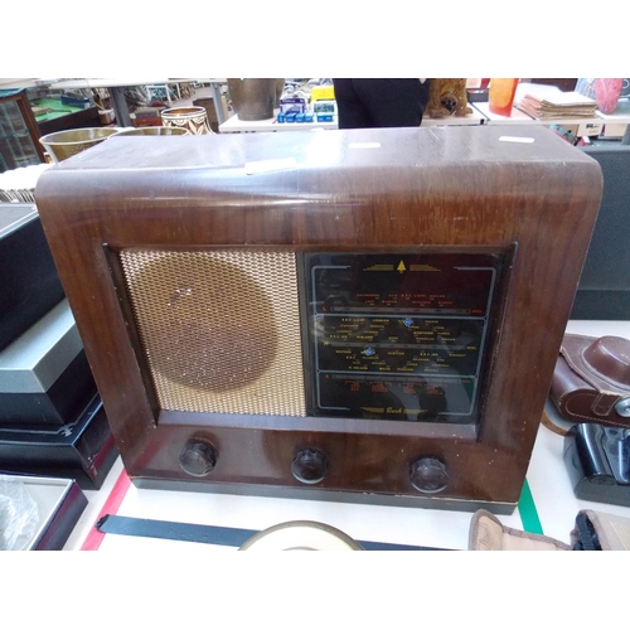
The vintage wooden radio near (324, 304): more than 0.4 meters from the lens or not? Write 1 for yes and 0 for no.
1
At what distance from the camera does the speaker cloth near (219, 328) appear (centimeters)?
Roughly 59.3 centimeters from the viewpoint.
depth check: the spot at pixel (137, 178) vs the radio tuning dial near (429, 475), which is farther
The radio tuning dial near (429, 475) lies farther out.
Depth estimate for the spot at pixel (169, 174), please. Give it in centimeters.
I'd say 52.5 centimeters.
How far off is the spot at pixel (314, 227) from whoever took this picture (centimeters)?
About 51.8 centimeters from the camera.
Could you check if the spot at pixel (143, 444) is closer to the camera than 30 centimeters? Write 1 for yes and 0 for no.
0
